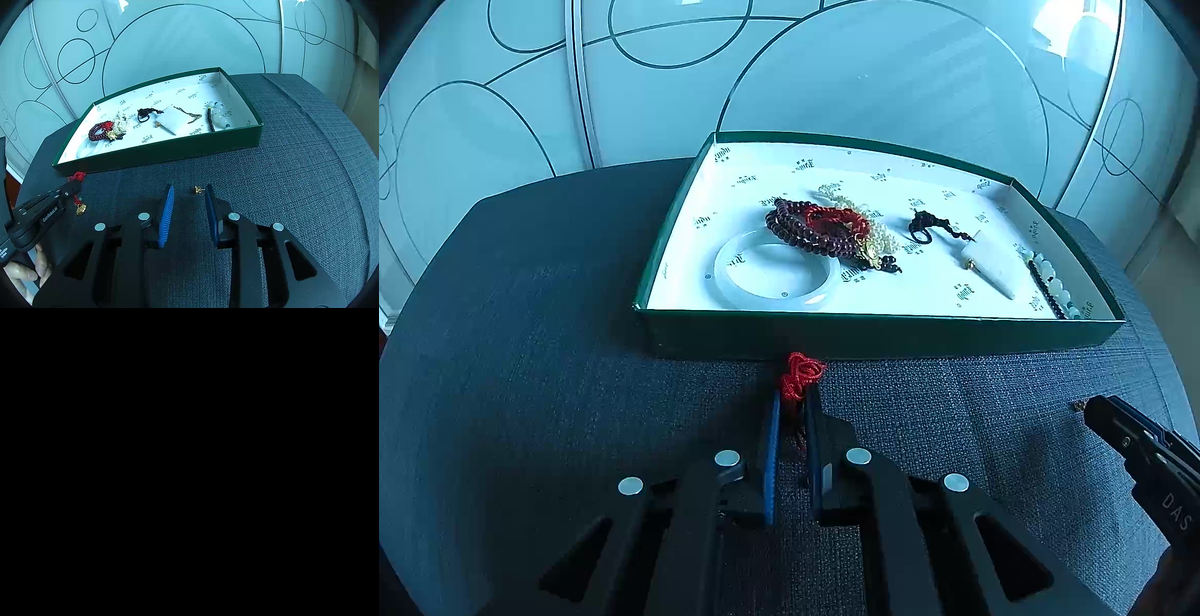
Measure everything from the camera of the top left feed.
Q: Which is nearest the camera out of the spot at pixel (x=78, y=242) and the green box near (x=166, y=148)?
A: It's the spot at pixel (x=78, y=242).
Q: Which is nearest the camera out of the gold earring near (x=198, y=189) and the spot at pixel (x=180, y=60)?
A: It's the gold earring near (x=198, y=189).
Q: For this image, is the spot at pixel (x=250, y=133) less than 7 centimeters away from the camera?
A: Nope.
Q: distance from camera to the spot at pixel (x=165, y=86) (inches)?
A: 11.9 inches from the camera.
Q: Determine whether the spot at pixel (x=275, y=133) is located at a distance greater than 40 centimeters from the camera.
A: Nope.
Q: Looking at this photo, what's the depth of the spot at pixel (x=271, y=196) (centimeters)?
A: 12.5 centimeters.
